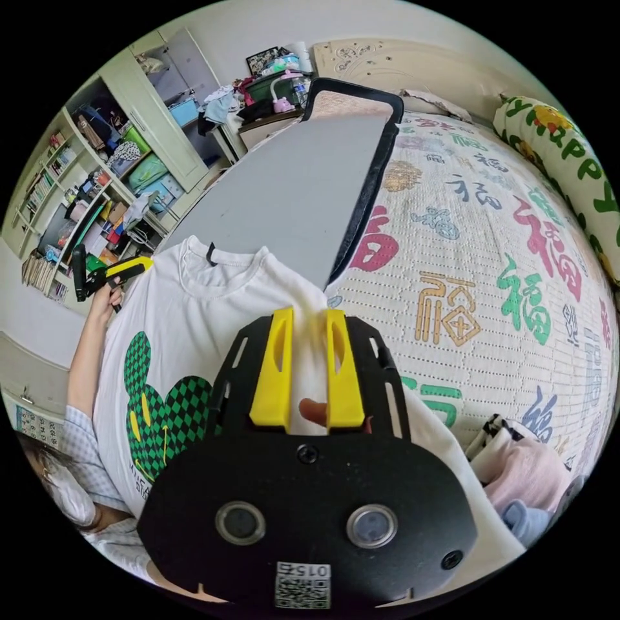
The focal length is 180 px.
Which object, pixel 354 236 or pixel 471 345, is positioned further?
pixel 354 236

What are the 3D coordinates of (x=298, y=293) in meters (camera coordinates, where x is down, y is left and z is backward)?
(-0.020, 0.012, -0.176)

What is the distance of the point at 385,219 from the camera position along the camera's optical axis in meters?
0.225

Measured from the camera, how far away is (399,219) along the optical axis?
22.0cm

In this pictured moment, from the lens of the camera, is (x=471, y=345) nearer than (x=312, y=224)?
Yes

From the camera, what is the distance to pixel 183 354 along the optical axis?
0.646ft

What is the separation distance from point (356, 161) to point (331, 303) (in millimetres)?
337

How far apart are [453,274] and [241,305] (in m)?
0.247

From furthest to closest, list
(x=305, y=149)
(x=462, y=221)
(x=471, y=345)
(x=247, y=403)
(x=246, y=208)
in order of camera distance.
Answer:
(x=305, y=149) → (x=246, y=208) → (x=462, y=221) → (x=471, y=345) → (x=247, y=403)

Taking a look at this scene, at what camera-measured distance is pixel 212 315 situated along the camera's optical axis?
0.205 meters

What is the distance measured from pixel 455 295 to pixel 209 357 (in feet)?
0.922

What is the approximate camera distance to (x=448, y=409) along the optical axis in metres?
0.123

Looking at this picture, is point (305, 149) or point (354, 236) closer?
point (354, 236)

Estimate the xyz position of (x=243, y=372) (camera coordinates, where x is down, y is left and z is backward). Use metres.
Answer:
(0.026, 0.030, -0.075)

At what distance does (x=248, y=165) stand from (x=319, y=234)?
465 millimetres

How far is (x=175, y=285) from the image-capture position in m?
0.256

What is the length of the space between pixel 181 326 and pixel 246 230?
7.12 inches

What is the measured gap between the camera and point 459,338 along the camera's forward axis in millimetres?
143

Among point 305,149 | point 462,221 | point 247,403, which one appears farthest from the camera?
point 305,149

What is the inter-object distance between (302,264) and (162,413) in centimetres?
27.3

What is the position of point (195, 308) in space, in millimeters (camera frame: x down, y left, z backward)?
(-7, 159, -220)

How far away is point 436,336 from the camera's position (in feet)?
0.500

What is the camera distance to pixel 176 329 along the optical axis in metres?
0.217
